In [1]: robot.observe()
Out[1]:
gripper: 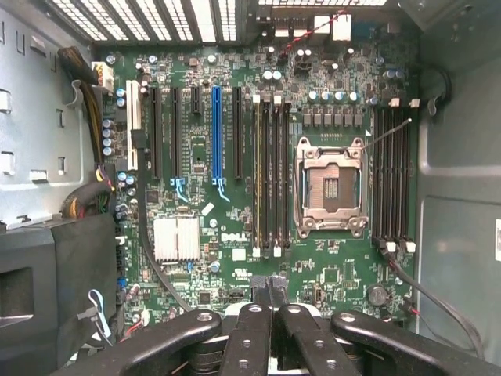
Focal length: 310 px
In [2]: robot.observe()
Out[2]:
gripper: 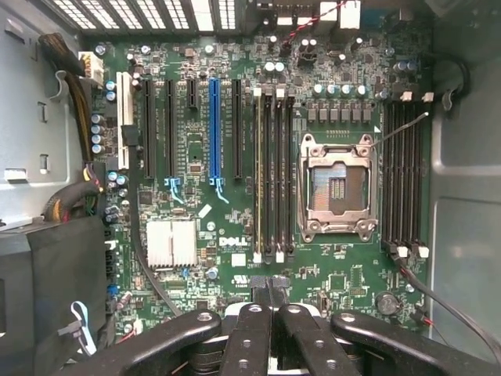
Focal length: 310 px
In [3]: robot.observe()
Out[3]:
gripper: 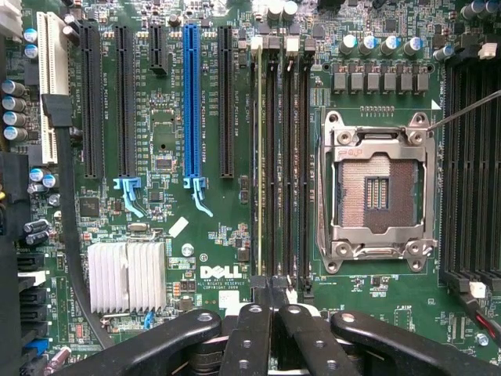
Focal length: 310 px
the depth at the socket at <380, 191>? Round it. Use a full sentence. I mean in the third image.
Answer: The camera is separated from the socket at <380, 191> by 20 cm.
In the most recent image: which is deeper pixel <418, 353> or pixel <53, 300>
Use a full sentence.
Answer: Between pixel <418, 353> and pixel <53, 300>, the object deeper in the scene is pixel <53, 300>.
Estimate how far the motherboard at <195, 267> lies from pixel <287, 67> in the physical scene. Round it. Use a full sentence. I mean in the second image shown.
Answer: A straight line from pixel <287, 67> to the motherboard at <195, 267> would be 21 cm long.
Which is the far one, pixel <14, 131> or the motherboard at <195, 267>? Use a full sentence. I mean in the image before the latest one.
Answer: In terms of distance to the camera, between pixel <14, 131> and the motherboard at <195, 267> the larger belongs to the motherboard at <195, 267>.
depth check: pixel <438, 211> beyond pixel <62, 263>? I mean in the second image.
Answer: Yep.
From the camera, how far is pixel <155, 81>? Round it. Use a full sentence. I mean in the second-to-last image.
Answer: From where the picture was taken, pixel <155, 81> is about 29 cm away.
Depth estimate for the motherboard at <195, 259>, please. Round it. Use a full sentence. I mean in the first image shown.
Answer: The distance between the lens and the motherboard at <195, 259> is 31 cm.
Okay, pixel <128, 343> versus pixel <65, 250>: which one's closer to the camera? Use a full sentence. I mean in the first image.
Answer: Of pixel <65, 250> and pixel <128, 343>, the one nearer the lens is pixel <128, 343>.
